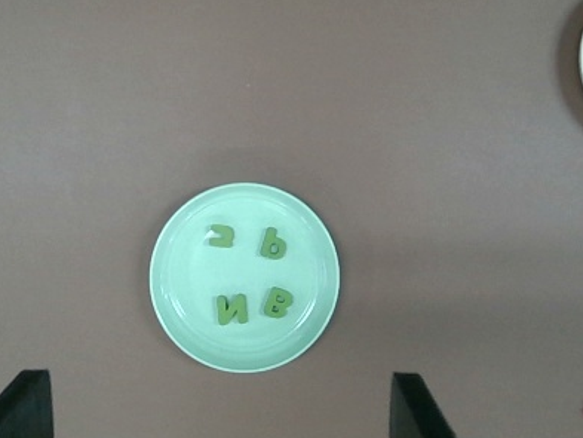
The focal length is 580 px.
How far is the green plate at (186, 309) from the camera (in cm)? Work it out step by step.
Actual span ≈ 20.2 cm
Edge pixels: (149, 278), (340, 278)
Span in pixels = 340 − 149 = 191 px
Distance from the camera = focal length × actual span / span in pixels = 580 × 20.2 / 191 = 61.3 cm
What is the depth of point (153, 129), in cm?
62.8
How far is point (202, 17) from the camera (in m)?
0.632
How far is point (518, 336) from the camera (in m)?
0.644
